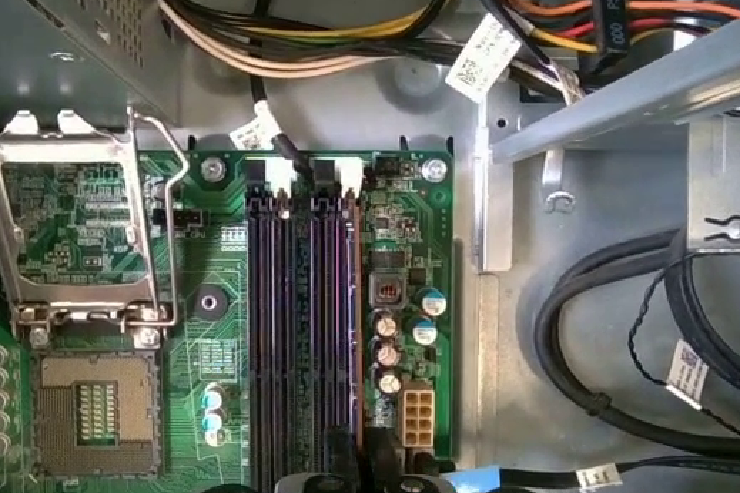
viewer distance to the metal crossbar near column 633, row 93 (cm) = 10.5
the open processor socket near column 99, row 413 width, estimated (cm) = 4.0
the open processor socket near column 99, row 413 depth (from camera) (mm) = 185
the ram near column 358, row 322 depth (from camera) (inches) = 6.9
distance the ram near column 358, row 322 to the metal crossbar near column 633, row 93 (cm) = 9.8
